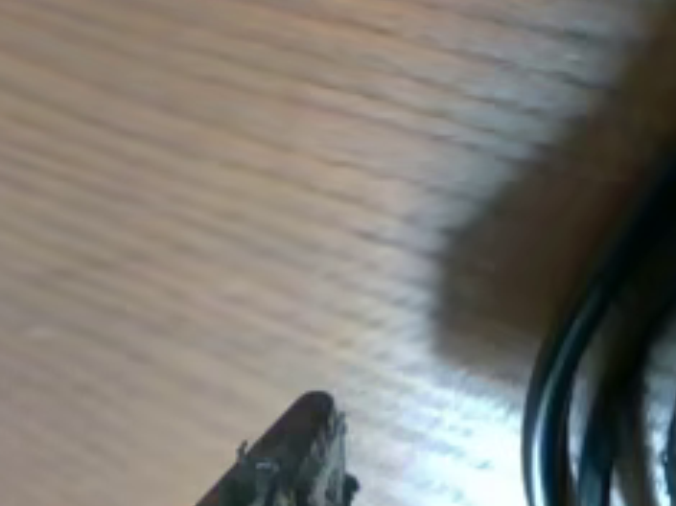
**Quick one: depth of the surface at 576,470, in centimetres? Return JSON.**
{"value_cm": 10.6}

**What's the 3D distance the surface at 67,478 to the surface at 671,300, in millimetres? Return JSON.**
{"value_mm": 104}

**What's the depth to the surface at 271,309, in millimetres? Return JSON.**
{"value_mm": 124}

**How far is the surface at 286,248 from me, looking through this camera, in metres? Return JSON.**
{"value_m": 0.119}

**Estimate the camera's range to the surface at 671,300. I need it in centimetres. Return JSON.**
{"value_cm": 9.3}

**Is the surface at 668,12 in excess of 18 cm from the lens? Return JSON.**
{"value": false}

